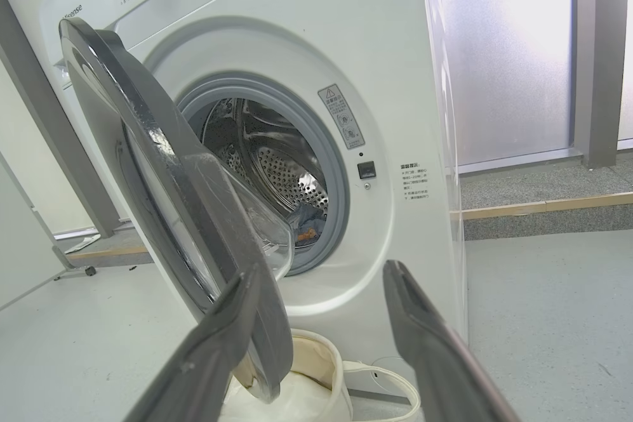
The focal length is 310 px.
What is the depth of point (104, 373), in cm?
101.3
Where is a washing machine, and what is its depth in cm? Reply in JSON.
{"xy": [301, 83], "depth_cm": 40.6}
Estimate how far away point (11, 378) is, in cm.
115.2
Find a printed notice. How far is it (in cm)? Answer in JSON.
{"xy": [330, 94], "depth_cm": 39.8}
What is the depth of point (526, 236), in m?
1.03
